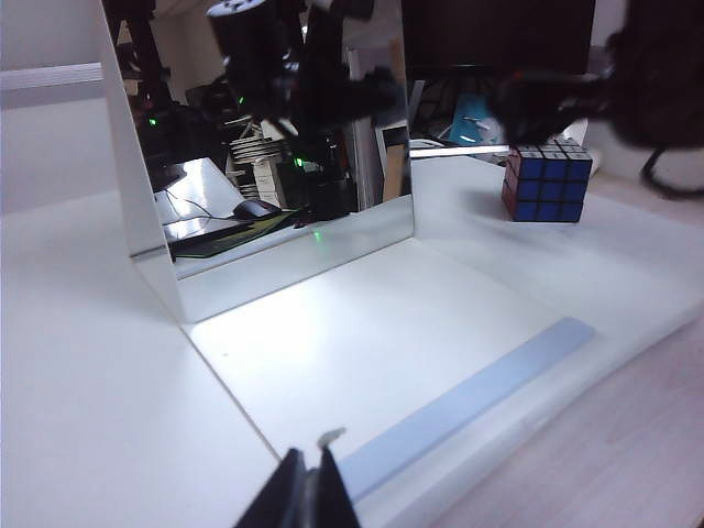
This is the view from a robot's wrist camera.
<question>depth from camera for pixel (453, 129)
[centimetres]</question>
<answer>Around 72 centimetres.</answer>
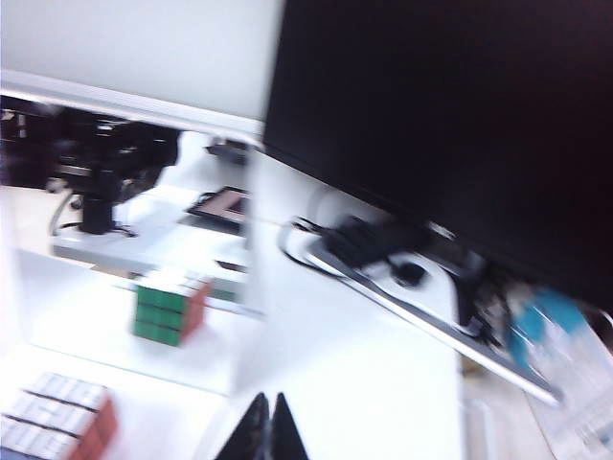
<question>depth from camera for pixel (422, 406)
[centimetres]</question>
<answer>Around 40 centimetres.</answer>
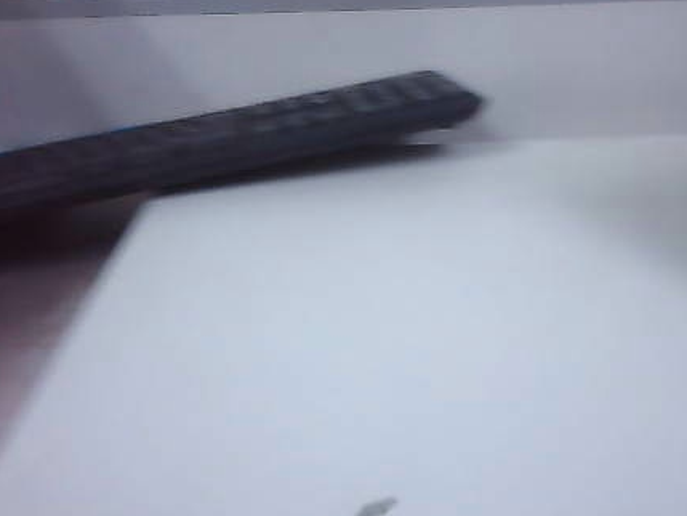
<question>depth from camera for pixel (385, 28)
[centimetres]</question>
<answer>Around 53 centimetres.</answer>
